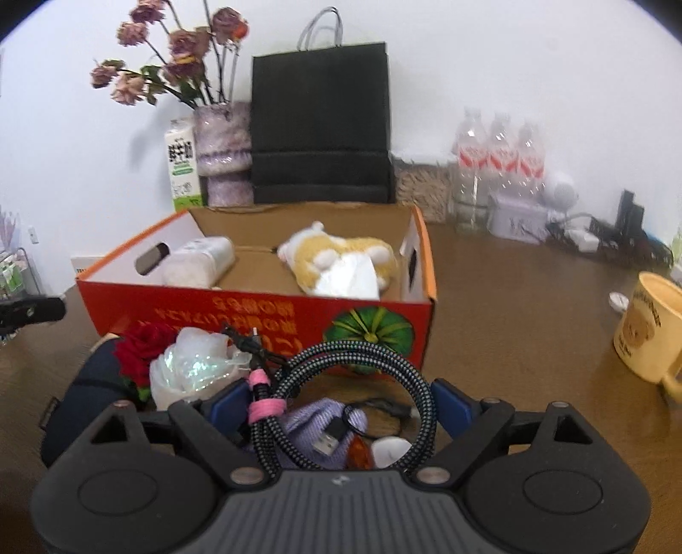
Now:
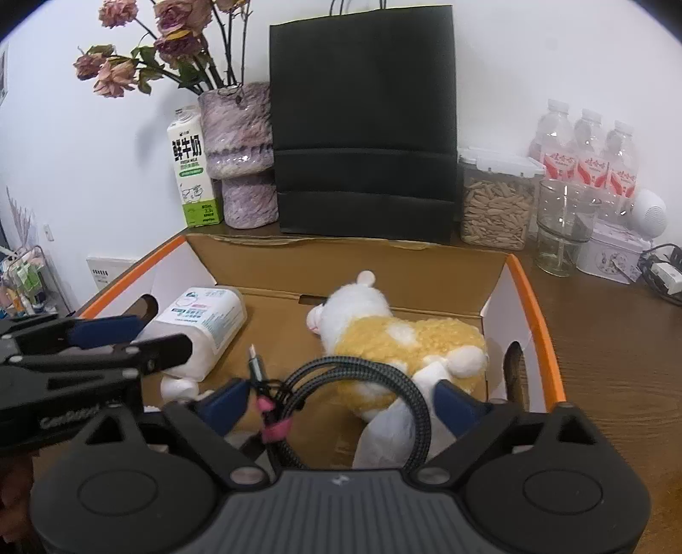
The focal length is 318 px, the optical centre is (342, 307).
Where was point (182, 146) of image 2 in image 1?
[177, 150]
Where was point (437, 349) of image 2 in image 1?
[358, 248]
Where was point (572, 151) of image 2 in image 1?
[486, 146]
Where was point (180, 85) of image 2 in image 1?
[180, 100]
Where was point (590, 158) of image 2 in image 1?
[499, 149]
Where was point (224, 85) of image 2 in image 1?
[215, 102]
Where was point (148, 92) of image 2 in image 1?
[154, 103]
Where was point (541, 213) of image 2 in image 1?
[457, 192]
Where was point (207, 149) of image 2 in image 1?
[199, 152]
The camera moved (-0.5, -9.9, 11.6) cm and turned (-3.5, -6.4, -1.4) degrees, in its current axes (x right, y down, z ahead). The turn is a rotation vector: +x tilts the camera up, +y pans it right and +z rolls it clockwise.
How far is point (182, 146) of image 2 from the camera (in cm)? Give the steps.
In image 1: (177, 150)
Lens distortion: too large to triangulate
Depth ≈ 45.5 cm
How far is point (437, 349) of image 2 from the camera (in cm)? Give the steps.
In image 1: (358, 248)
Lens distortion: small
Corrected for the turn = (358, 248) rotated by (3.5, 6.4, 1.4) degrees = (396, 228)
Disparity in y = 228 - 349 = -121 px
Pixels from centre = 228 - 307 = -79 px
Depth = (focal length · move down - pixels from centre · move ahead) / disparity = (318 · (-9.9) - (-79) · 11.6) / (-121) = (-3148.2 - (-916.4)) / (-121) = -2231.8 / (-121) = 18.4 cm
